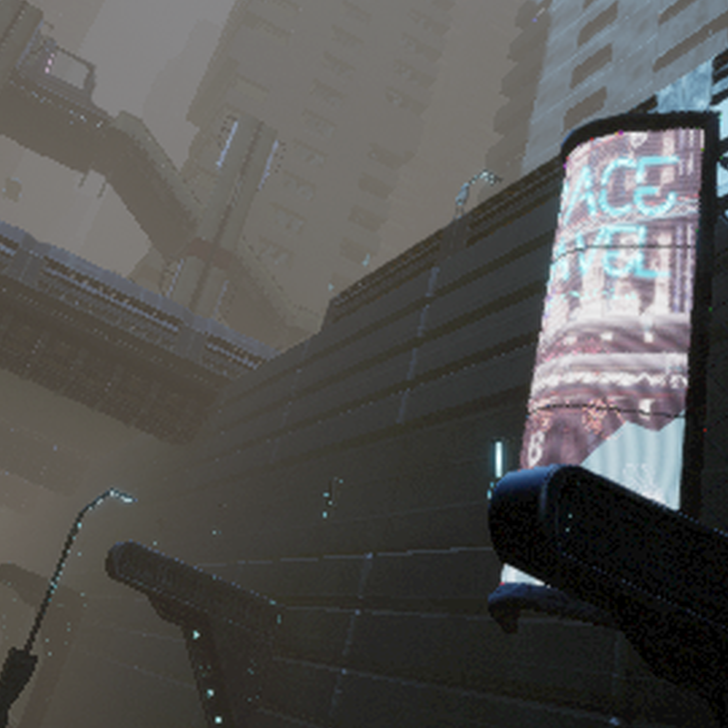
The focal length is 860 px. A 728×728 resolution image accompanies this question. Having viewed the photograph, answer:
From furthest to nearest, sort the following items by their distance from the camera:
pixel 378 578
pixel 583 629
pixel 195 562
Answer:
pixel 195 562
pixel 378 578
pixel 583 629

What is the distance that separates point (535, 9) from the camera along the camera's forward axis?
56.2 m

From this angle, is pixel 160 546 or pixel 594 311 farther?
pixel 160 546

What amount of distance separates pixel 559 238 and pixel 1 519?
72.2 meters

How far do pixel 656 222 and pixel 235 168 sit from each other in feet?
110

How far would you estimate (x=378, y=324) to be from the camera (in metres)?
19.9

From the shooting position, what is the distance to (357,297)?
2253 centimetres

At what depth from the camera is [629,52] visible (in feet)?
145

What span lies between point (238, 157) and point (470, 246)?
2919cm

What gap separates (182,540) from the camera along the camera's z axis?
2669cm

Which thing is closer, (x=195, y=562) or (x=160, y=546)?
(x=195, y=562)

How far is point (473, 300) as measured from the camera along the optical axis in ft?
54.1

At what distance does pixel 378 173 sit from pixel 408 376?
51787mm

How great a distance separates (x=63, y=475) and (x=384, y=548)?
3351cm

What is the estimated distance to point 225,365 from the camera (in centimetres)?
2900

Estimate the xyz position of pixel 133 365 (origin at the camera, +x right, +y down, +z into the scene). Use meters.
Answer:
(-7.65, 0.01, 27.90)

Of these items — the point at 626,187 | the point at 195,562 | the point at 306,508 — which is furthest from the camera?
the point at 195,562

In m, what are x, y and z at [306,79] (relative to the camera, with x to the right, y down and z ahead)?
(-4.57, -22.49, 65.93)

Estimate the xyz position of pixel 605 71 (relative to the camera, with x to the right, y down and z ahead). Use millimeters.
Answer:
(11898, -15072, 45342)

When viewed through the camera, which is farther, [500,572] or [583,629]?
[500,572]

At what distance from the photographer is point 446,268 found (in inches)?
706

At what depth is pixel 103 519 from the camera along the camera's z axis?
3777 centimetres

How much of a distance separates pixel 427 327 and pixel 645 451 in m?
6.49
